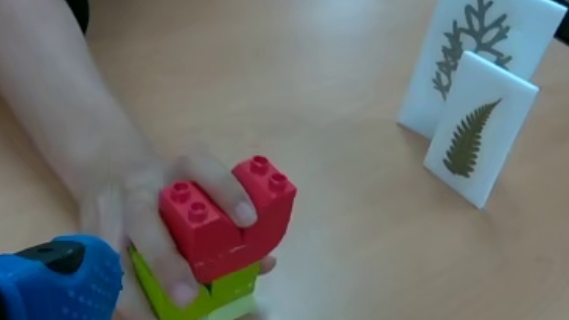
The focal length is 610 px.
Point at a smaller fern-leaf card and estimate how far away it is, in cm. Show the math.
Pixel: (467, 143)
Edges: (455, 172), (480, 105)
Span in the image = √((480 - 455)² + (172 - 105)²) = 72 px
Physical span ≈ 5.7 cm
Distance = focal length · physical span / span in the image = 610 · 5.7 / 72 = 48.3 cm
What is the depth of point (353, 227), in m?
0.446
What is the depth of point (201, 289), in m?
0.326
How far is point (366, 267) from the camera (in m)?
0.421
